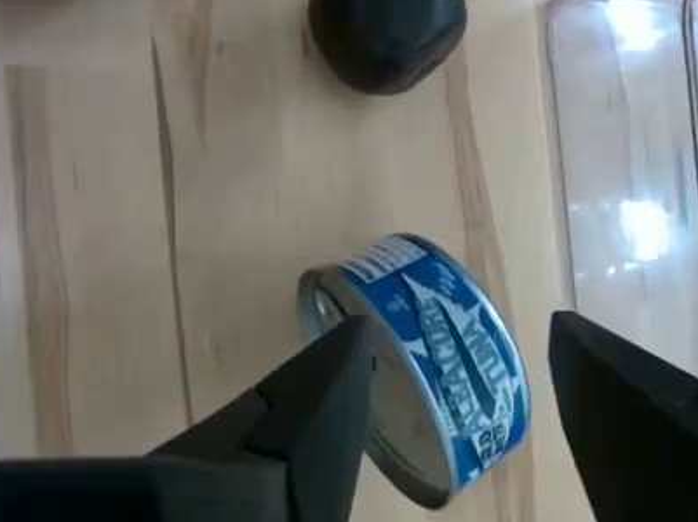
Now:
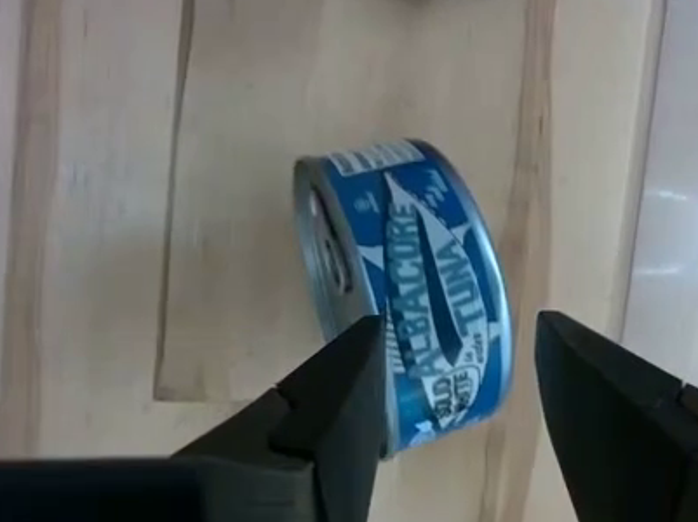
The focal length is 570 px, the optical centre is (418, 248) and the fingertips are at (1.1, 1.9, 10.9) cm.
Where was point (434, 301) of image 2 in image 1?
[469, 372]
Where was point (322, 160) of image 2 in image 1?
[337, 269]
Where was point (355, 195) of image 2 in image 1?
[387, 299]
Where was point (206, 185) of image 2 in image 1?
[209, 302]
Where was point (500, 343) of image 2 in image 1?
[520, 391]
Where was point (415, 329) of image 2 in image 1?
[460, 398]
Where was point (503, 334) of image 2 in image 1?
[521, 383]
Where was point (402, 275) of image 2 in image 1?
[442, 357]
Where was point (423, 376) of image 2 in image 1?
[472, 434]
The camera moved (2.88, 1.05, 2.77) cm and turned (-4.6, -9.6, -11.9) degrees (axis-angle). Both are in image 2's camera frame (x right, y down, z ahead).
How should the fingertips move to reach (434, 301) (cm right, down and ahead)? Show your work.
In image 1: (469, 372)
Lens distortion: small
Corrected for the turn = (469, 372) rotated by (4.6, 9.6, 11.9) degrees = (543, 345)
Disparity in x = 543 - 434 = 109 px
Pixels from centre = 543 - 418 = 125 px
Depth = (focal length * move right - pixels from centre * move ahead) / disparity = (570 * 2.88 - 125 * 2.77) / 109 = (1641.6 - 346.25) / 109 = 1295.35 / 109 = 11.9 cm
Right of the camera = (x - centre x) * depth / focal length = (434 - 418) * 11.9 / 570 = 0.3 cm
Down from the camera = (y - centre y) * depth / focal length = (301 - 248) * 11.9 / 570 = 1.1 cm
Offset = (right, down, depth) - fingertips = (0.3, 1.1, 11.9) - (1.1, 1.9, 10.9) = (-0.8, -0.8, 1.0) cm
Between the fingers? maybe
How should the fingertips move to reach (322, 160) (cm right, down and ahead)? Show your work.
In image 1: (337, 269)
Lens distortion: small
Corrected for the turn = (337, 269) rotated by (4.6, 9.6, 11.9) degrees = (435, 216)
Disparity in x = 435 - 322 = 113 px
Pixels from centre = 435 - 418 = 17 px
Depth = (focal length * move right - pixels from centre * move ahead) / disparity = (570 * 2.88 - 17 * 2.77) / 113 = (1641.6 - 47.09) / 113 = 1594.51 / 113 = 14.1 cm
Right of the camera = (x - centre x) * depth / focal length = (322 - 418) * 14.1 / 570 = -2.4 cm
Down from the camera = (y - centre y) * depth / focal length = (160 - 248) * 14.1 / 570 = -2.2 cm
Offset = (right, down, depth) - fingertips = (-2.4, -2.2, 14.1) - (1.1, 1.9, 10.9) = (-3.5, -4.1, 3.2) cm
Between the fingers? no
